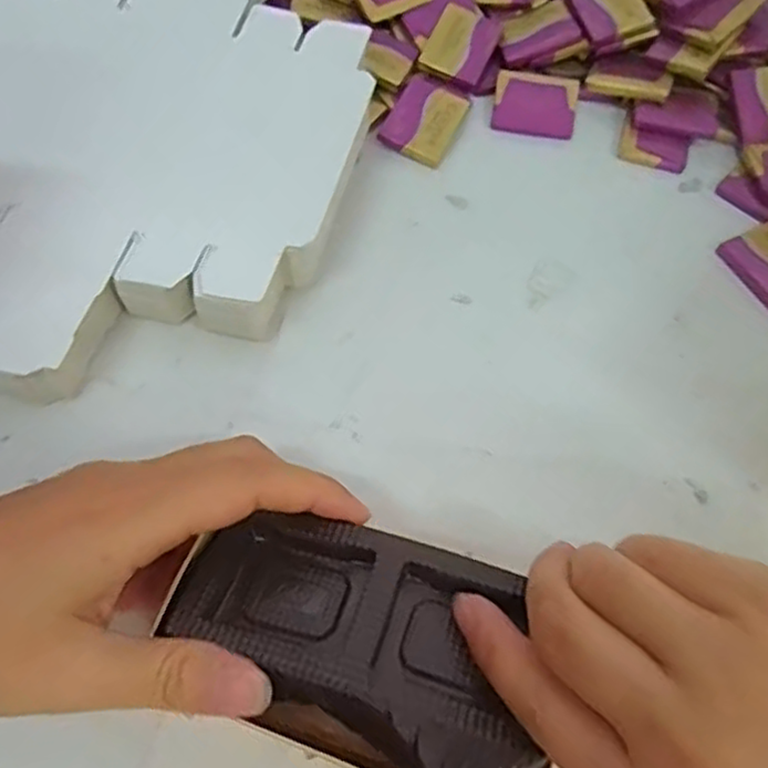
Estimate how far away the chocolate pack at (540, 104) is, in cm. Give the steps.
Edge pixels: (494, 98), (575, 111)
Physical size ≈ 4.0 cm
Size in the image = √((575 − 494)² + (111 − 98)²) = 82 px
Focal length ≈ 760 px
Distance = focal length × physical size / size in the image = 760 × 4.0 / 82 = 37.1 cm
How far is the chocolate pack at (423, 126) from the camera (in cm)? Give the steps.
Edge pixels: (445, 84), (404, 155)
Physical size ≈ 3.9 cm
Size in the image = √((445 − 404)² + (155 − 84)²) = 82 px
Distance = focal length × physical size / size in the image = 760 × 3.9 / 82 = 36.1 cm
